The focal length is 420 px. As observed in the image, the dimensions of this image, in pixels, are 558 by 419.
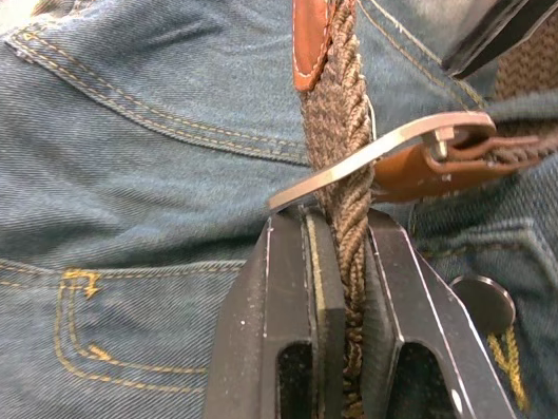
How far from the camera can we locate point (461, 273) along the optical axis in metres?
0.108

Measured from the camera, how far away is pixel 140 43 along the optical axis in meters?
0.195

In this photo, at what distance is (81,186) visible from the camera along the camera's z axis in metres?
0.172

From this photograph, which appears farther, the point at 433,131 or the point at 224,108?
the point at 224,108

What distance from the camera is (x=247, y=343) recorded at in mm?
58

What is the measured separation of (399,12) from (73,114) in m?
0.160

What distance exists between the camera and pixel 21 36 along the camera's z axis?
0.173 meters

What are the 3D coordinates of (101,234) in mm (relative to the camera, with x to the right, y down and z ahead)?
(-69, 10, 162)

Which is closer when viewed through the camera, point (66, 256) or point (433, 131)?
point (433, 131)

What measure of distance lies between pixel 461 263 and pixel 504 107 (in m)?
0.042

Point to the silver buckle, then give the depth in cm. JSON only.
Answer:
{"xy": [377, 156], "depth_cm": 7.0}

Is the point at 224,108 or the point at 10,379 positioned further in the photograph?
the point at 224,108

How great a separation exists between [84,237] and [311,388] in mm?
131

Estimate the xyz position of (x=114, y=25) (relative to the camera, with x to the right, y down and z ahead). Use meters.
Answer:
(-0.075, -0.084, 0.189)

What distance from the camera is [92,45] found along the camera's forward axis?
0.183 m

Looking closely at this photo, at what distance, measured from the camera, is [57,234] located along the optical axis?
16.3cm

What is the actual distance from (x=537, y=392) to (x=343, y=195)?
0.071 meters

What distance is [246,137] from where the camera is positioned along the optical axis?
7.24 inches
